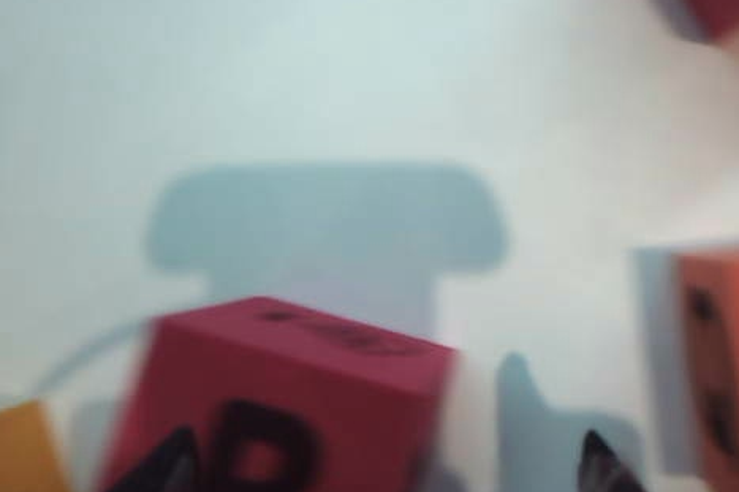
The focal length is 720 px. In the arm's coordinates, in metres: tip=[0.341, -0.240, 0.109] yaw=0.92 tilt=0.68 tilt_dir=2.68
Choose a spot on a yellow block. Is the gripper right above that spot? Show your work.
Yellow block: at (2, 476)
Going straight down, the gripper lands at: (420, 423)
Error right in the picture: about -0.098 m
Error up in the picture: about -0.022 m
Picture right, in the arm's axes = (cos(yaw), sin(yaw)) = (cos(0.92), sin(0.92)) = (0.606, 0.796)
Picture up, in the arm's axes = (-sin(yaw), cos(yaw)) = (-0.796, 0.606)
Move = error right * picture right + error up * picture up = -0.098 * (0.606, 0.796) + (-0.022) * (-0.796, 0.606) = (-0.042, -0.091) m
New position = tip + move = (0.341, -0.240) + (-0.042, -0.091) = (0.299, -0.331) m
Distance to move = sqrt((-0.042)^2 + (-0.091)^2) = 0.100 m
Lined up (within 0.02 m)? 0.100 >= 0.02, so no
